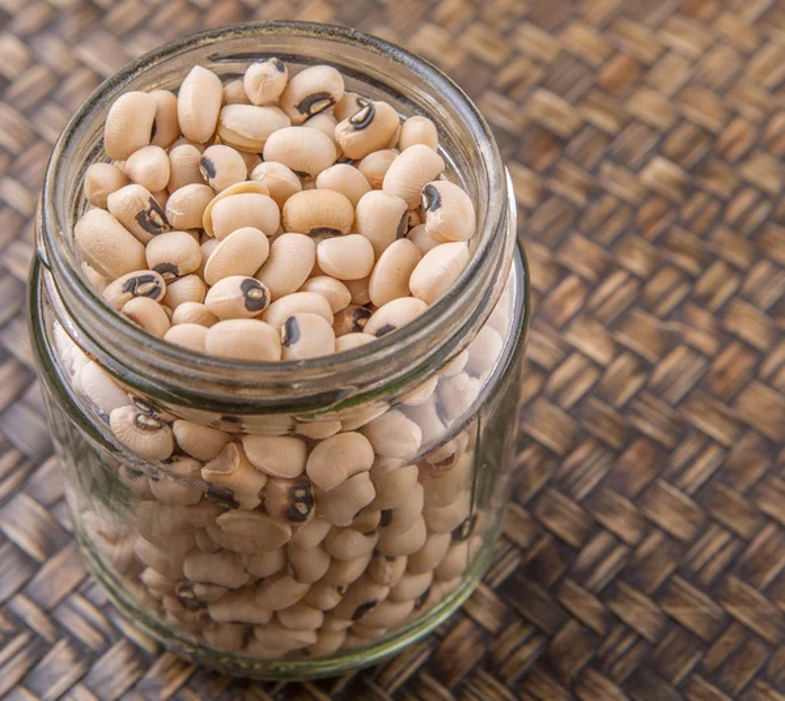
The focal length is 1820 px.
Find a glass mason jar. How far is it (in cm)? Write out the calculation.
Location: (255, 425)
Opposite edges: (276, 676), (302, 28)
Apparent size = √((302 - 276)² + (676 - 28)²) = 649 px
Physical size ≈ 8.9 cm
Distance from the camera = focal length × physical size / apparent size = 1820 × 8.9 / 649 = 25.0 cm
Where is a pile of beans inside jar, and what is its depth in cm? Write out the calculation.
Location: (261, 300)
Opposite edges: (255, 64), (313, 655)
Apparent size = √((313 - 255)² + (655 - 64)²) = 594 px
Physical size ≈ 8.0 cm
Distance from the camera = focal length × physical size / apparent size = 1820 × 8.0 / 594 = 24.5 cm
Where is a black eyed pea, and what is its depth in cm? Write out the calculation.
Location: (199, 103)
Opposite edges: (196, 143), (203, 68)
Apparent size = √((203 - 196)² + (143 - 68)²) = 75 px
Physical size ≈ 1.0 cm
Distance from the camera = focal length × physical size / apparent size = 1820 × 1.0 / 75 = 24.3 cm
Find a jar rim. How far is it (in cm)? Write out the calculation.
Location: (274, 370)
Opposite edges: (42, 237), (509, 198)
Apparent size = √((509 - 42)² + (237 - 198)²) = 469 px
Physical size ≈ 6.0 cm
Distance from the camera = focal length × physical size / apparent size = 1820 × 6.0 / 469 = 23.3 cm
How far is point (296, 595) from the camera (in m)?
0.257
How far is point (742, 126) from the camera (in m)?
0.332
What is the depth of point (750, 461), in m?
0.304
